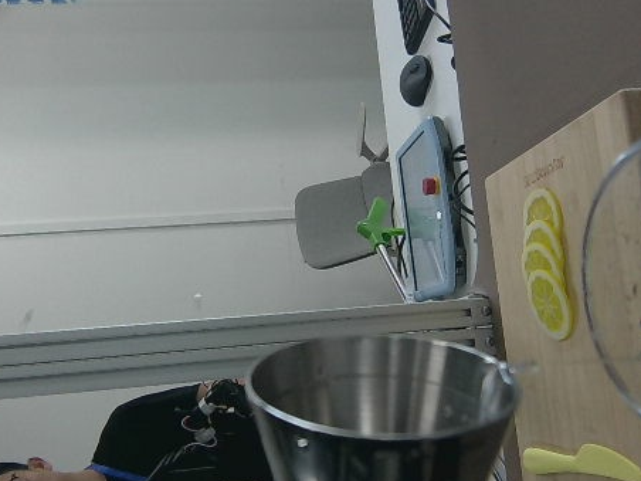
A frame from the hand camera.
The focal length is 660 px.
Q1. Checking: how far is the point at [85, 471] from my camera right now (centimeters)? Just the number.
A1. 171

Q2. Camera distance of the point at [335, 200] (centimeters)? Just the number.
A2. 225

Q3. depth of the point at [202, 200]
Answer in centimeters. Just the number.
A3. 264

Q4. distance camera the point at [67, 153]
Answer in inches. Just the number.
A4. 103

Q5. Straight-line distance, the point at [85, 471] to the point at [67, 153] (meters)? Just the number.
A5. 1.36

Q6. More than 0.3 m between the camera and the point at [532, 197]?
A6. yes

